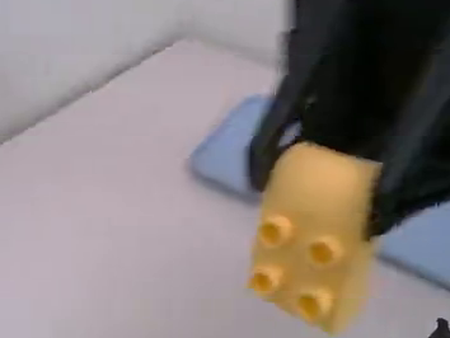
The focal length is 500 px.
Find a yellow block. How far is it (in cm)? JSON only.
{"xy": [313, 256], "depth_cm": 13.1}
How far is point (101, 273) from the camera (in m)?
0.430
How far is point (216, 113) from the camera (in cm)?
71.0
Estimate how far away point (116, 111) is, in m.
0.657
